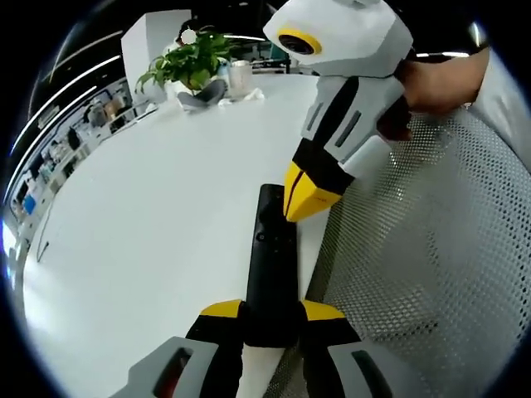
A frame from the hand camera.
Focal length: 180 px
<question>Can the hand, opened 6 cm, get around the black remote control? (Y/N)</question>
<answer>Y</answer>
<question>Range to the black remote control?</question>
<answer>10.7 cm</answer>
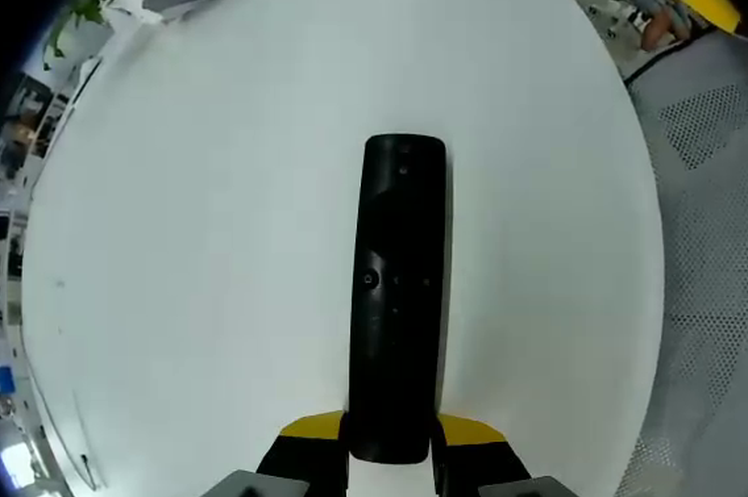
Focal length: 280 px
<question>Can the hand, opened 2 cm, get around the long black remote control? (Y/N)</question>
<answer>N</answer>
<question>Range to the long black remote control?</question>
<answer>10.9 cm</answer>
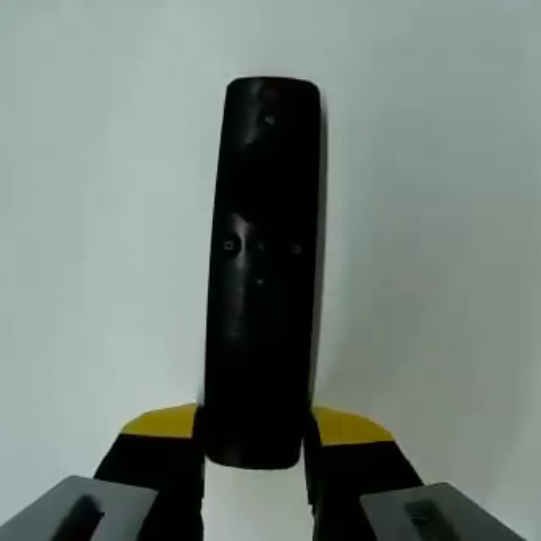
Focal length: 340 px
<question>Range to the long black remote control?</question>
<answer>10.8 cm</answer>
